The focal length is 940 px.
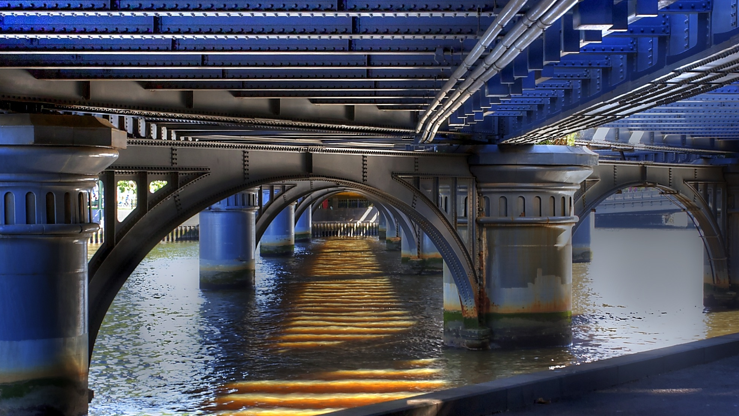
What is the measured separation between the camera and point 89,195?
12.1m

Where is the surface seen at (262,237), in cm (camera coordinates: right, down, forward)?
(-571, 159, 5017)

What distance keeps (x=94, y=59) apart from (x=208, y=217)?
2105cm

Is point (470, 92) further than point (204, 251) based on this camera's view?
No

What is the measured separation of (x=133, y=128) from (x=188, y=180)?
120 cm

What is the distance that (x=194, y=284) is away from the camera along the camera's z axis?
106ft

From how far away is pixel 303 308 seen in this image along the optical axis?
25.5m

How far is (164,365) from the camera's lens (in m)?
16.8

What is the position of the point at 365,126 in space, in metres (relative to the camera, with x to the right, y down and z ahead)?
(-0.07, -1.34, 15.41)

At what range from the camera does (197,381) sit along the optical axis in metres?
15.5

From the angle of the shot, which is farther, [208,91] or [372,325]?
[372,325]

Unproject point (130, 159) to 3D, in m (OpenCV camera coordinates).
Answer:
(-3.57, -0.72, 14.02)

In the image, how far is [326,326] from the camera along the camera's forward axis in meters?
22.1

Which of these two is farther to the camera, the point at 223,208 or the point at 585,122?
the point at 223,208

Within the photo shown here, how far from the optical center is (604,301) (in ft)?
89.2

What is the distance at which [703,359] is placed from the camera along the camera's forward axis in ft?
35.8

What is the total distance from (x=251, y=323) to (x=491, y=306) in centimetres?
644

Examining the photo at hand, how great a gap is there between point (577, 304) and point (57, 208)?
58.8 feet

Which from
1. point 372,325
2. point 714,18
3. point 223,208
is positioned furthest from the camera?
point 223,208

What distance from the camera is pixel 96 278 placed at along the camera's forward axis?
521 inches

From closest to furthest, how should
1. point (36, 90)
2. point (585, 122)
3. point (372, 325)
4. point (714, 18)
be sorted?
point (714, 18), point (36, 90), point (585, 122), point (372, 325)

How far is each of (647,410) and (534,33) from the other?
11.9ft

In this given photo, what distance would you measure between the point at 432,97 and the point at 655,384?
5.17 meters
